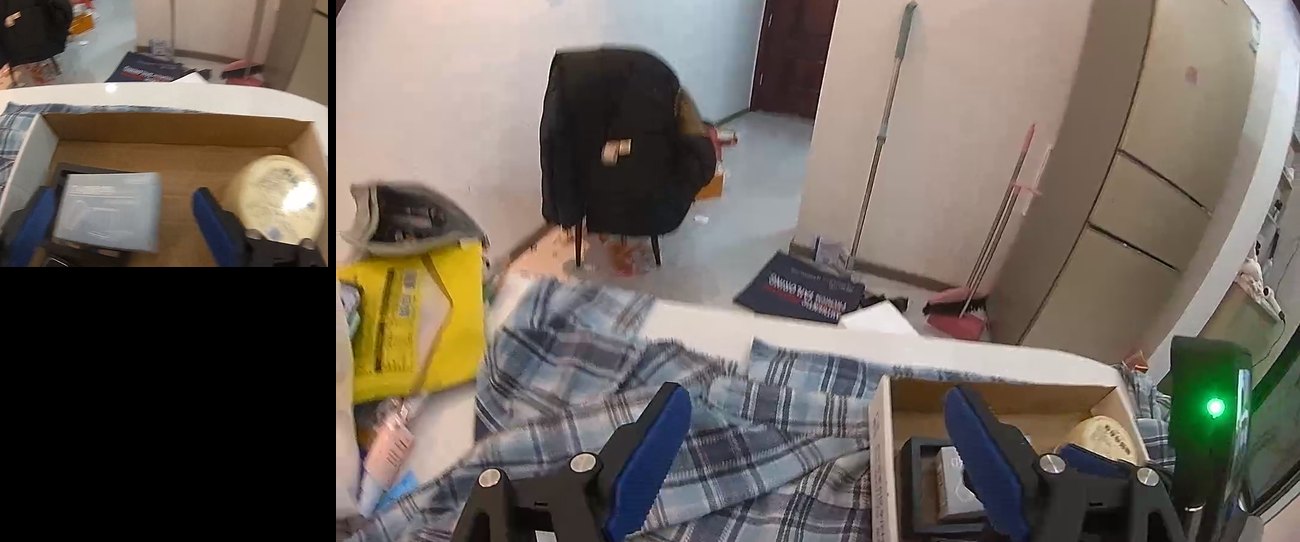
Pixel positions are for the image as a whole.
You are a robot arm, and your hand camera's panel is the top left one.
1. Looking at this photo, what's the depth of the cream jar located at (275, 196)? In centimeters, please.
Around 11.5 centimeters.
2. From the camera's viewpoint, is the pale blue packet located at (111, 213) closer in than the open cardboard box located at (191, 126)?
Yep.
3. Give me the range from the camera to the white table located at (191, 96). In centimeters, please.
24.0 centimeters or so.
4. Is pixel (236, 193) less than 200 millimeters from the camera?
Yep.
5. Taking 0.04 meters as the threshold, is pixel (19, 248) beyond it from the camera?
Yep.
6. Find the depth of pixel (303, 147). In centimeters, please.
Its depth is about 16.5 centimeters.
